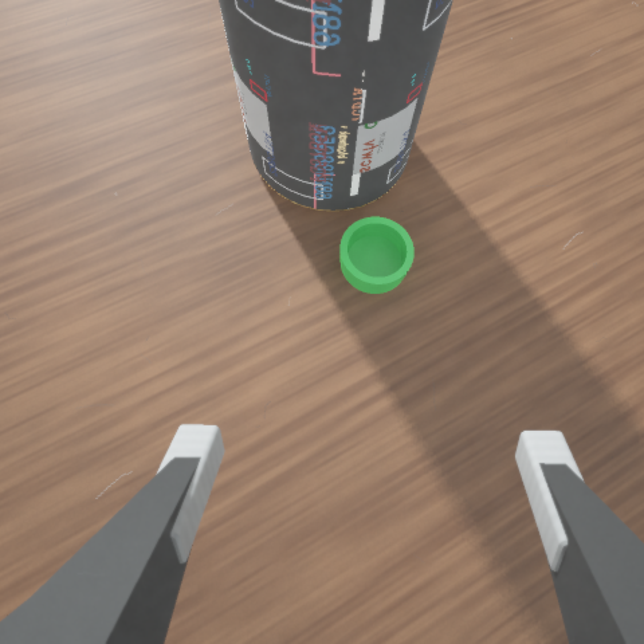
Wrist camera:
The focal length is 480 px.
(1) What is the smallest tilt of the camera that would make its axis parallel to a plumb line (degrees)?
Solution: 18°
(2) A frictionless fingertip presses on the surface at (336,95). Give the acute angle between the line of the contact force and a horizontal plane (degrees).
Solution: 0°
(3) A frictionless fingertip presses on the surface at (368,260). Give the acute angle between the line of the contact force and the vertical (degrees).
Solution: 0°
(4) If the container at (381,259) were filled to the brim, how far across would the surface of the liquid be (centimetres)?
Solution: 2.5 centimetres
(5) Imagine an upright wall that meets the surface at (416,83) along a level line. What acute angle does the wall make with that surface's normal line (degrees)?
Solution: 89°
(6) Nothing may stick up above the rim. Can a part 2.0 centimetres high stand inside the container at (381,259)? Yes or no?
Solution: No
